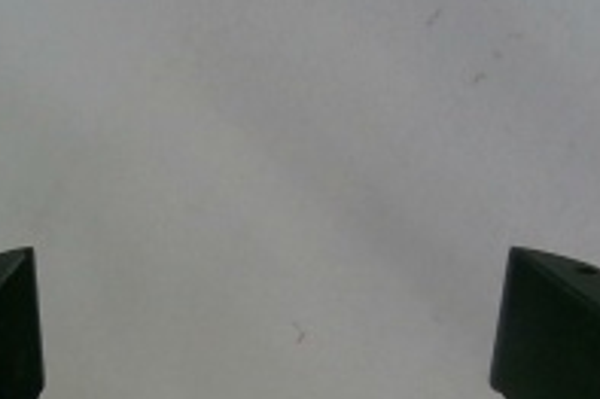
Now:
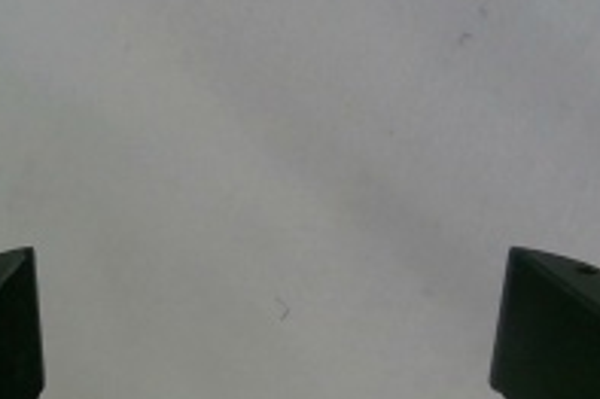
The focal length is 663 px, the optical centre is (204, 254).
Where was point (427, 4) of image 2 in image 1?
[444, 45]
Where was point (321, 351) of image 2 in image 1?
[334, 373]
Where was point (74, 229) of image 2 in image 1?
[98, 251]
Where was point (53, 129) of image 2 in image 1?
[80, 153]
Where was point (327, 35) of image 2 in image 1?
[348, 71]
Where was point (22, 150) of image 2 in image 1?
[50, 173]
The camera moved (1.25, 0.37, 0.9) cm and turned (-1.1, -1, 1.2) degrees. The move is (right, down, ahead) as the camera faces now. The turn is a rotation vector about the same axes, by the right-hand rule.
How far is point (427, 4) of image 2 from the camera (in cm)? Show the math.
Match in image 1: (444, 45)
Lens distortion: small
With the camera's turn undone = (444, 45) rotated by (1.1, 1, -1.2) degrees = (454, 24)
Disparity in x = 454 - 427 = 27 px
Pixels from centre = 454 - 204 = 250 px
Depth = (focal length × move right - pixels from centre × move ahead) / disparity = (663 × 1.25 - 250 × 0.9) / 27 = (828.75 - 225) / 27 = 603.75 / 27 = 22.4 cm
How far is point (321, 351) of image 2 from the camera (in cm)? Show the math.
Match in image 1: (334, 373)
Lens distortion: small
With the camera's turn undone = (334, 373) rotated by (1.1, 1, -1.2) degrees = (348, 357)
Disparity in x = 348 - 321 = 27 px
Pixels from centre = 348 - 204 = 144 px
Depth = (focal length × move right - pixels from centre × move ahead) / disparity = (663 × 1.25 - 144 × 0.9) / 27 = (828.75 - 129.6) / 27 = 699.15 / 27 = 25.9 cm
